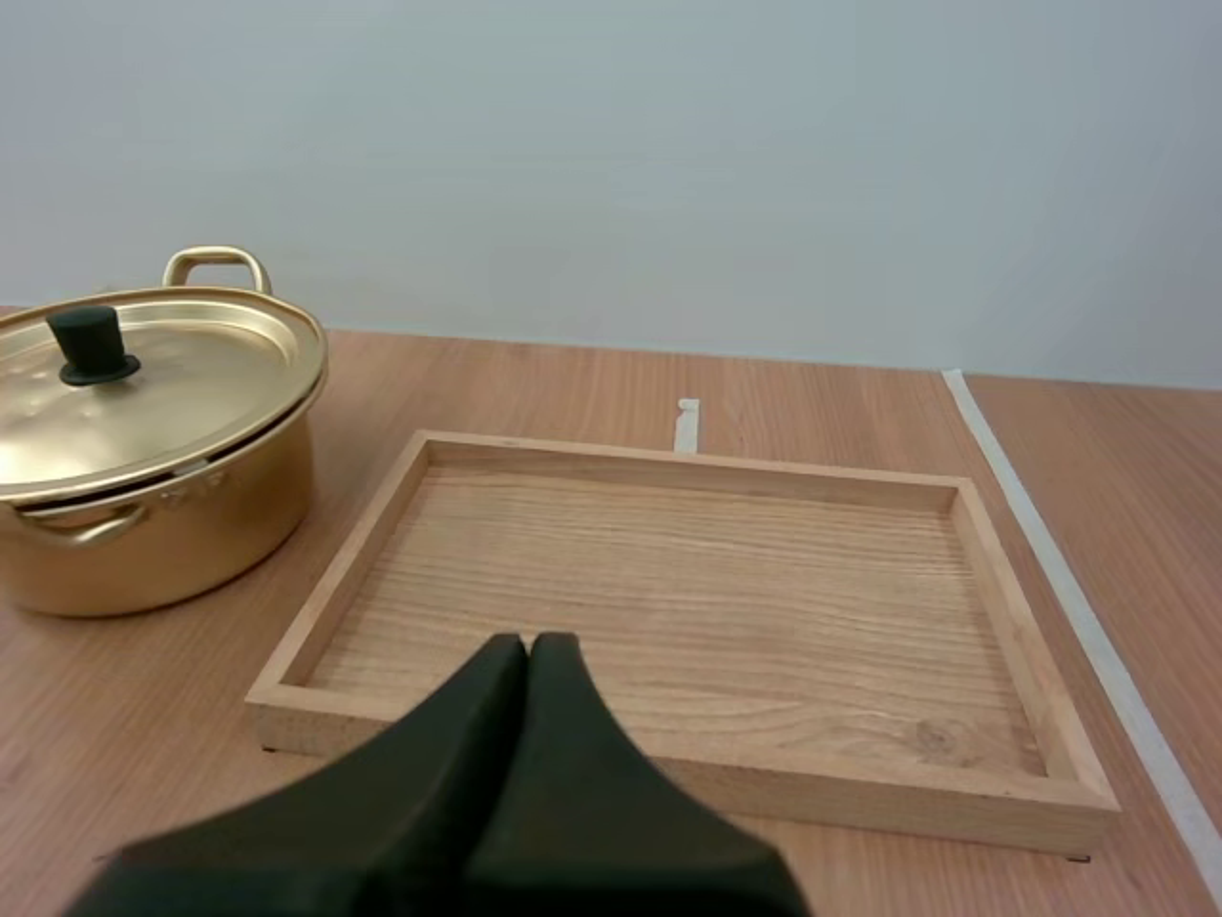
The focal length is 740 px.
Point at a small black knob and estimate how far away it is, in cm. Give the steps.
Pixel: (86, 329)
Edges: (85, 305), (102, 381)
Size in pixels = √((102 - 85)² + (381 - 305)²) = 78 px
Actual size ≈ 2.9 cm
Distance from the camera = focal length × actual size / size in pixels = 740 × 2.9 / 78 = 27.5 cm
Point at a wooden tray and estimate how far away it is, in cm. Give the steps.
Pixel: (812, 639)
Edges: (321, 580), (1056, 671)
Size in pixels = √((1056 - 321)² + (671 - 580)²) = 741 px
Actual size ≈ 25.7 cm
Distance from the camera = focal length × actual size / size in pixels = 740 × 25.7 / 741 = 25.7 cm
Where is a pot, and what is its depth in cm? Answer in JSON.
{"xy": [159, 469], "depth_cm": 24.2}
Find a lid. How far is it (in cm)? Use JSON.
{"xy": [128, 386], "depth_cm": 28.1}
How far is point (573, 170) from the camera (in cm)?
42.0
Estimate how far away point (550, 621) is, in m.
0.278
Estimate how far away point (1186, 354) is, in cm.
44.0
